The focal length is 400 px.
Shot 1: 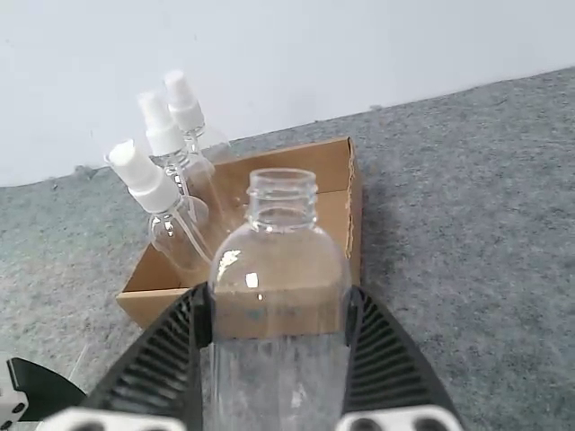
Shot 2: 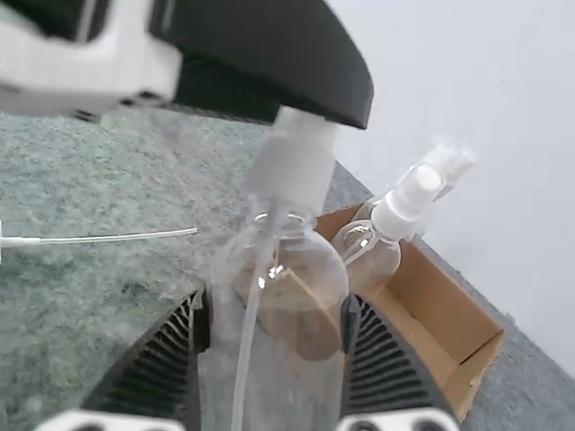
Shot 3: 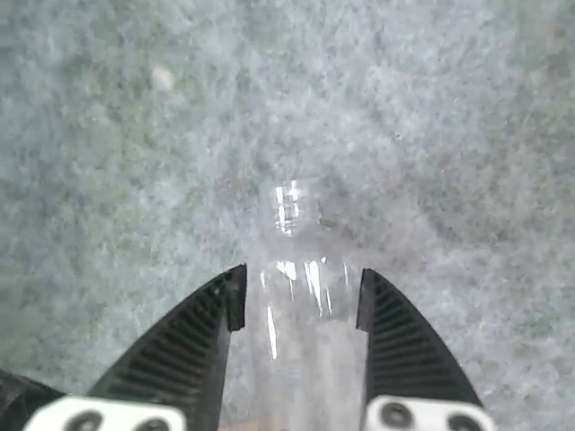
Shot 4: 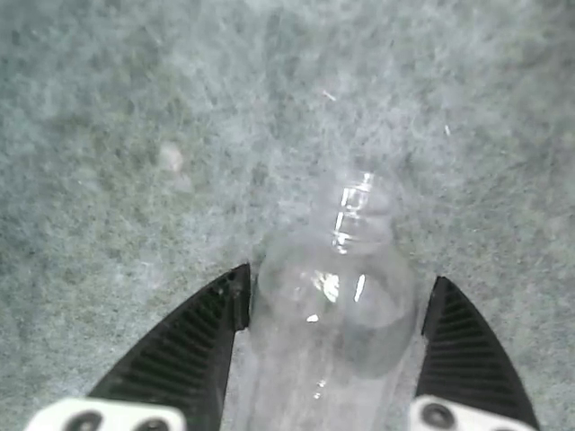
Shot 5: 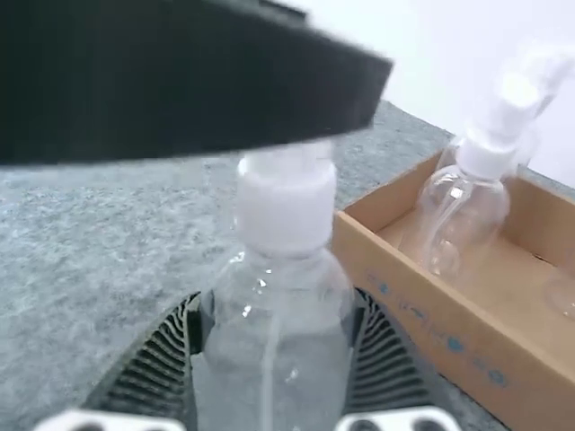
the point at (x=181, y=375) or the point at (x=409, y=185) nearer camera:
The point at (x=181, y=375).
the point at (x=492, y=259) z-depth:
31.0cm.
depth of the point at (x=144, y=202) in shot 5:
32.0cm.
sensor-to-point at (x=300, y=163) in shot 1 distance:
35.3cm.
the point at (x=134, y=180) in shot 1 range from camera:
21.5cm.
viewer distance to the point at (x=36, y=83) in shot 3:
13.0cm.
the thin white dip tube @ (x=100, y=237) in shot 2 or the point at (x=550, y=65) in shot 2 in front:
The thin white dip tube @ (x=100, y=237) in shot 2.
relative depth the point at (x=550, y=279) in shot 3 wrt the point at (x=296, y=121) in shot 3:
2.6cm.
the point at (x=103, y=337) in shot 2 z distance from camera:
22.1cm.
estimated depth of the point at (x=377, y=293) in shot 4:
12.6cm.
